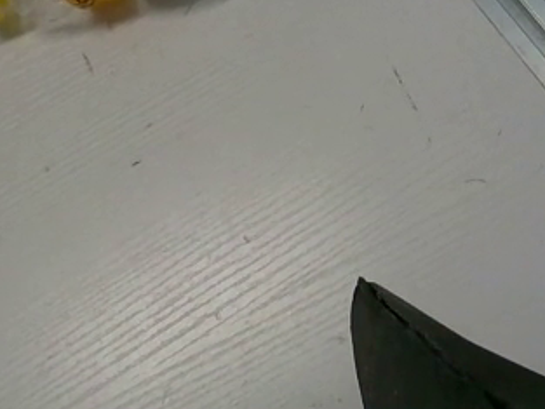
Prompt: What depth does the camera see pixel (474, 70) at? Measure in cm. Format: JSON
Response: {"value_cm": 35}

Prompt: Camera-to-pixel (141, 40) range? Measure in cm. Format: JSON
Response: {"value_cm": 38}

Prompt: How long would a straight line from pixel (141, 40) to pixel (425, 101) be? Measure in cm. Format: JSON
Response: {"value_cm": 16}

